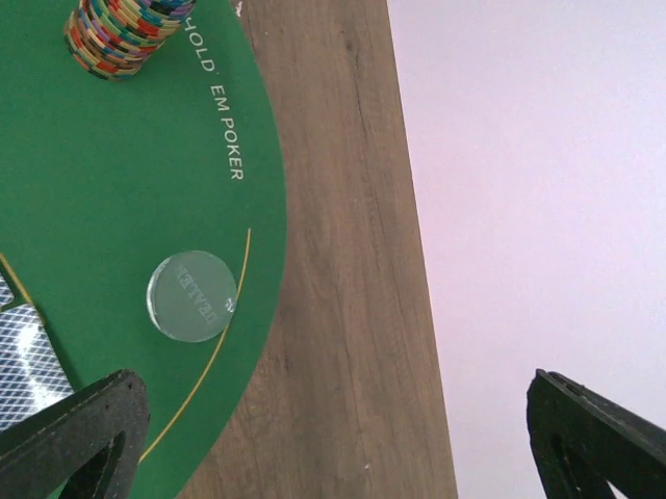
Of the spot at column 67, row 437 and the spot at column 369, row 315, which lies nearer to the camera?
The spot at column 67, row 437 is nearer.

Which is farther out, the spot at column 184, row 454 or the spot at column 223, row 29?
The spot at column 223, row 29 is the more distant one.

What's the range from the camera to the spot at column 379, row 107, in m?
0.466 meters.

Estimate depth: the spot at column 570, row 479. Measure in m.
Maybe 0.080 meters.

what is distance of the spot at column 360, row 53 to the camera
Measure in m.
Estimated at 0.447 meters.

Length of the straight line joining the spot at column 360, row 53 and the spot at column 570, row 479, in m?
Approximately 0.452 meters.

